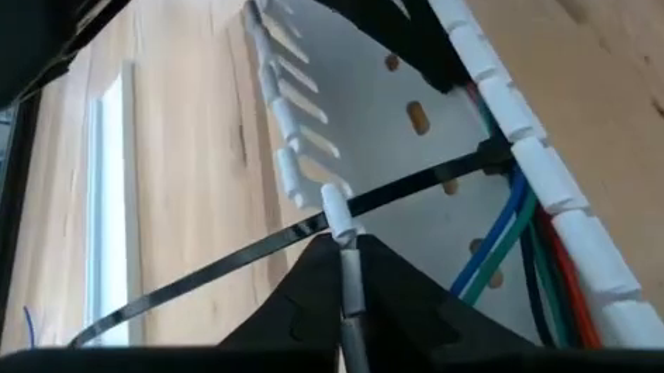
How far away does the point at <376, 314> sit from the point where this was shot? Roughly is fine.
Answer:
9 cm
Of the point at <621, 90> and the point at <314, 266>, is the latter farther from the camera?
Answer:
no
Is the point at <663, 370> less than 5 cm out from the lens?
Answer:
yes
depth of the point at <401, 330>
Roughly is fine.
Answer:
7 cm
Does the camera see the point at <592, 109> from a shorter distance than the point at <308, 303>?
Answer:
no
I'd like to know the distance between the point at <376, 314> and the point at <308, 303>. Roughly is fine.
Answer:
2 cm
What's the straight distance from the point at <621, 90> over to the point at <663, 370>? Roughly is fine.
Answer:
11 cm
